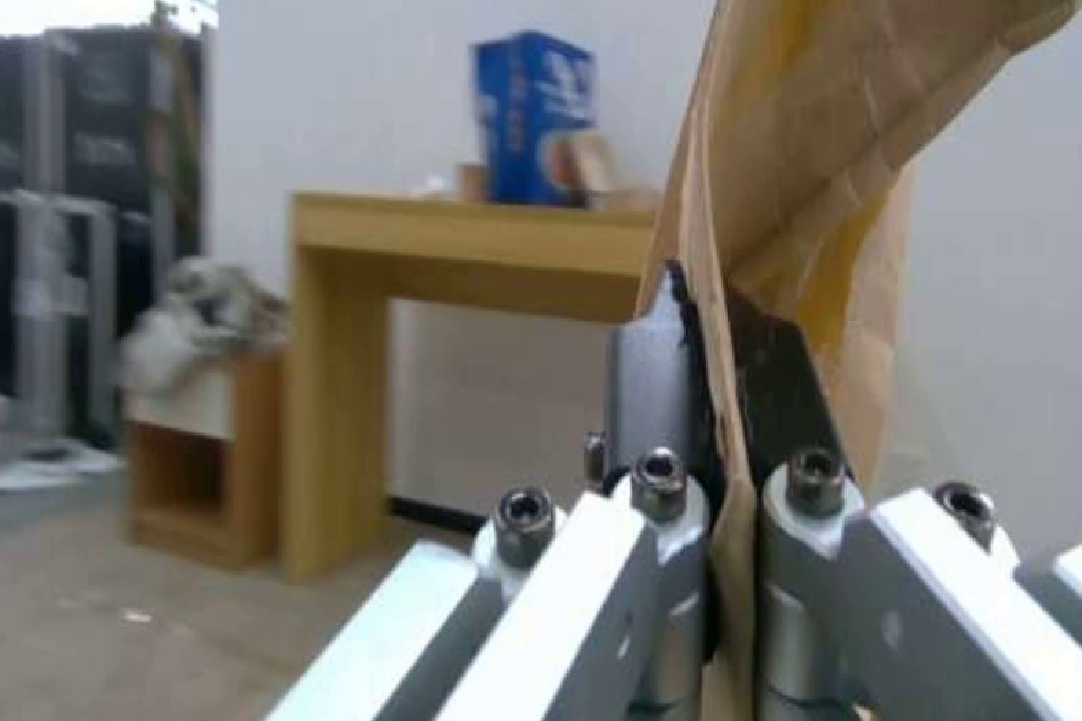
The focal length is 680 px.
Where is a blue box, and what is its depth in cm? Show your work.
Location: (534, 80)
Edges: (479, 119), (593, 119)
Size in pixels = 593 - 479 = 114 px
True size ~ 30.0 cm
Depth = focal length * true size / size in pixels = 680 * 30.0 / 114 = 178.9 cm
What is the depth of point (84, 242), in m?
2.704
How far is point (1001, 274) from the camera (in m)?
1.693
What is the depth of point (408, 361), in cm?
227.5
